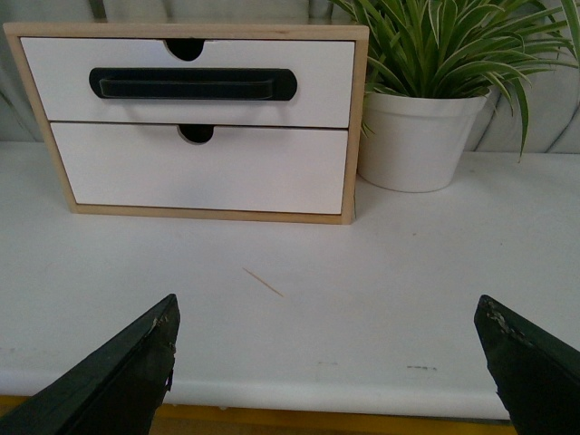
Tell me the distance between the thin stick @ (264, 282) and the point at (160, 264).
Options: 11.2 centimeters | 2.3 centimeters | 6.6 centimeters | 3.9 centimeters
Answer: 11.2 centimeters
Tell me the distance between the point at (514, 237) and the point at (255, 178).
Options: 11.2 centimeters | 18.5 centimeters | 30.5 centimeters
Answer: 30.5 centimeters
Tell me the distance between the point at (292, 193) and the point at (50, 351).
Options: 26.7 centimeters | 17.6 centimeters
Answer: 26.7 centimeters
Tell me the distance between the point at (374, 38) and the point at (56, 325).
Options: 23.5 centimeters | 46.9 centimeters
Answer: 46.9 centimeters
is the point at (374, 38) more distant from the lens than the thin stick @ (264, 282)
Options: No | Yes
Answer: Yes
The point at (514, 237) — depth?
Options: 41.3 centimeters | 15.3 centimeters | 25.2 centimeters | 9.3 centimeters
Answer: 41.3 centimeters
